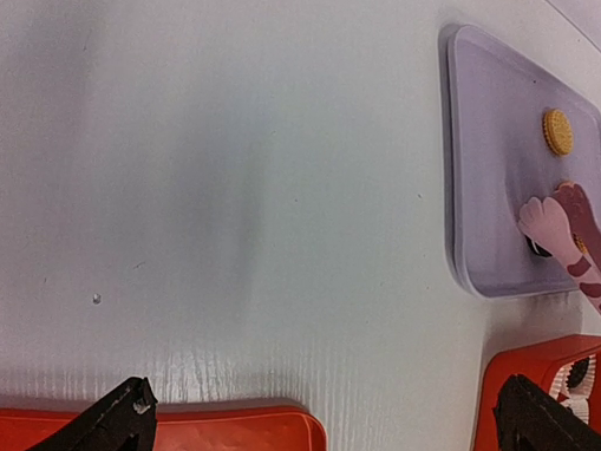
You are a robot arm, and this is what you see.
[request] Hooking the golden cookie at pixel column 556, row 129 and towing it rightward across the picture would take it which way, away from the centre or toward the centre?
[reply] Away from the centre
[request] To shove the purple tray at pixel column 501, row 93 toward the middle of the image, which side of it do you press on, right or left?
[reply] Right
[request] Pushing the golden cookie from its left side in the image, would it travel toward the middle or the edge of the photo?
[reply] The edge
